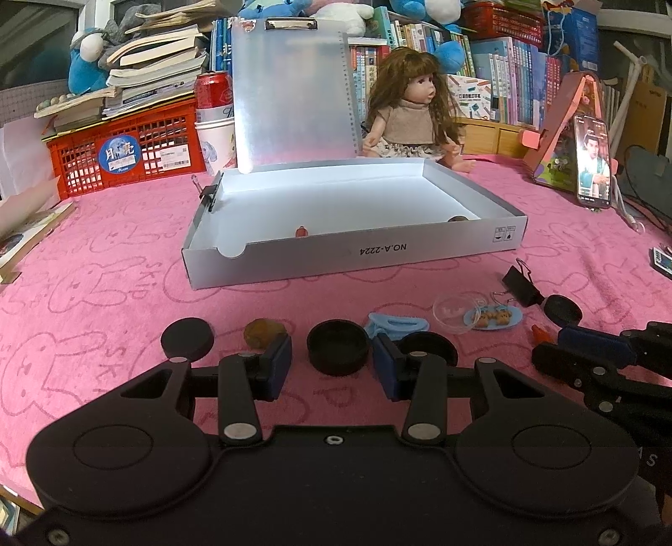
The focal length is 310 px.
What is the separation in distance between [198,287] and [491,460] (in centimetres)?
22.0

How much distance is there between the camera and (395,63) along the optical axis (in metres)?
0.450

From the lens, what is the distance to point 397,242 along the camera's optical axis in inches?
9.27

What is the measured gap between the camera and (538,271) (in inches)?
9.60

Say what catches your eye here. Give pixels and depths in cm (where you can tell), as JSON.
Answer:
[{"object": "black cap", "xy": [338, 352], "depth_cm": 16.7}, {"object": "doll", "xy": [412, 118], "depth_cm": 51.1}, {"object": "phone", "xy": [592, 163], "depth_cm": 38.7}, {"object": "clear dish", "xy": [459, 312]}, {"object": "white box", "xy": [358, 254], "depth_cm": 23.3}, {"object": "blue charm plate", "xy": [496, 317], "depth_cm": 17.9}]

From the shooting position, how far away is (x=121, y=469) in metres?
0.039

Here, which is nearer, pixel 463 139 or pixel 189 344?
pixel 189 344

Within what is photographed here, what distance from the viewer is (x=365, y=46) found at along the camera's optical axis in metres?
0.518

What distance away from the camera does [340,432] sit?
6.1 centimetres

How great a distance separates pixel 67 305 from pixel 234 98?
421 mm

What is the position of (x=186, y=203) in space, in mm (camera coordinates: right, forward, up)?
(-197, 382, 81)

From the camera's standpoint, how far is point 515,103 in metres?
0.597

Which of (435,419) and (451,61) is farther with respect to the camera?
(451,61)

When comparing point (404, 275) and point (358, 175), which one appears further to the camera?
point (358, 175)

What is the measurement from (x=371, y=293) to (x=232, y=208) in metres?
0.211

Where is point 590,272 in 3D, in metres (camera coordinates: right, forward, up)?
(0.261, 0.239, -0.009)

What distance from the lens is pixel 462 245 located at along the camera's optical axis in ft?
0.830

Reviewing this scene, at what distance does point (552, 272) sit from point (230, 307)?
10.99 inches
